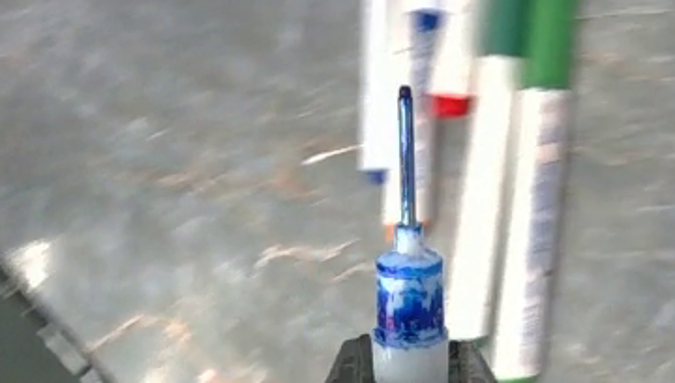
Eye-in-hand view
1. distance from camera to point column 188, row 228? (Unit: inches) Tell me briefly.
Roughly 12.9 in.
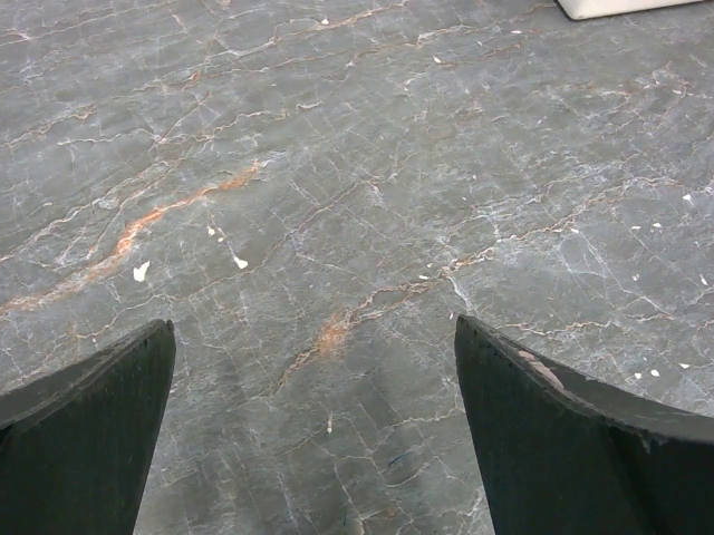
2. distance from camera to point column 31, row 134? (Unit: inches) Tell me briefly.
Roughly 10.2 in.
